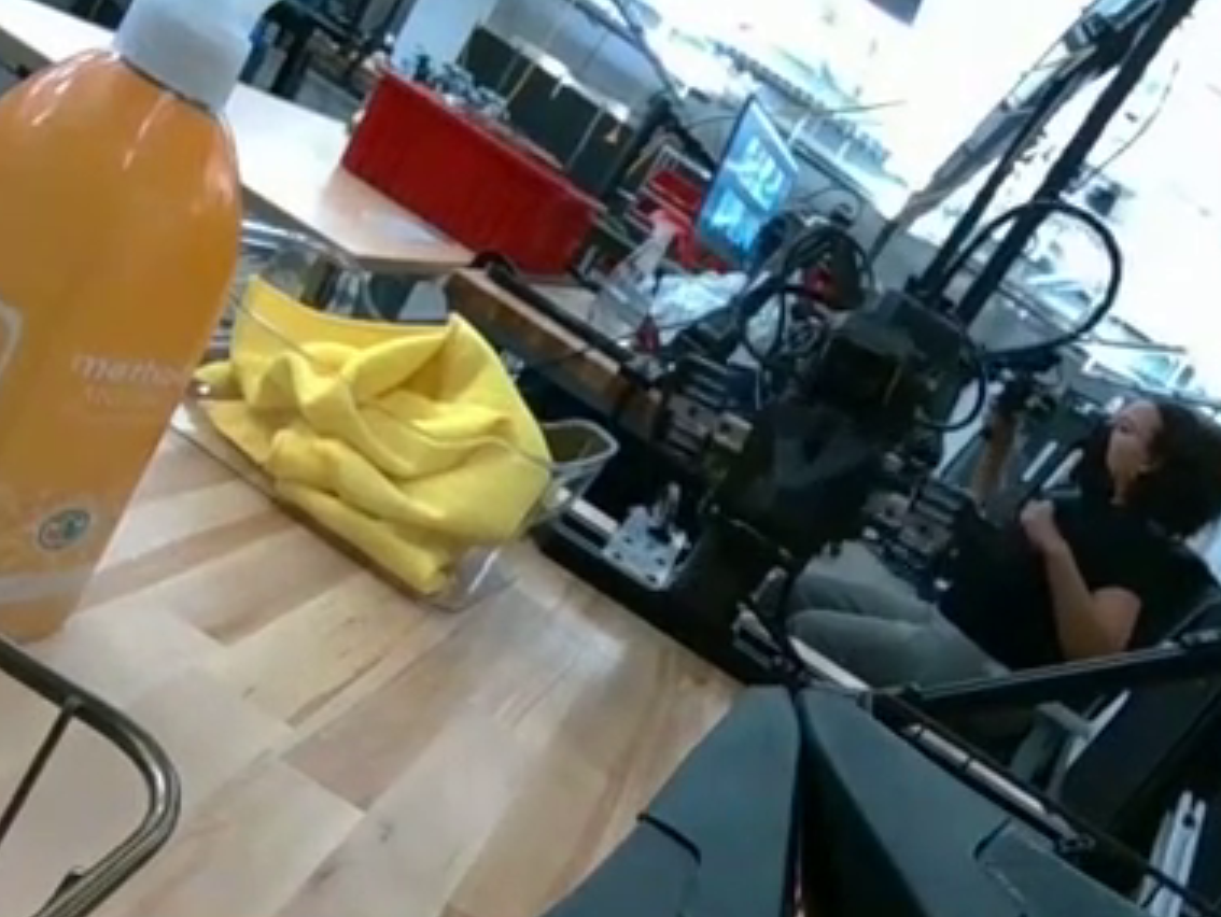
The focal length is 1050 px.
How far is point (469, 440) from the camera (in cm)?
60.7
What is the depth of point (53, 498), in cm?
33.7
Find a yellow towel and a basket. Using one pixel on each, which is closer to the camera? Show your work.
Yellow towel: pixel (373, 408), depth ≈ 60.7 cm
Basket: pixel (447, 163), depth ≈ 217.3 cm
Comparison: 60.7 < 217.3
Closer: yellow towel
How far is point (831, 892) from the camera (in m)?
0.09
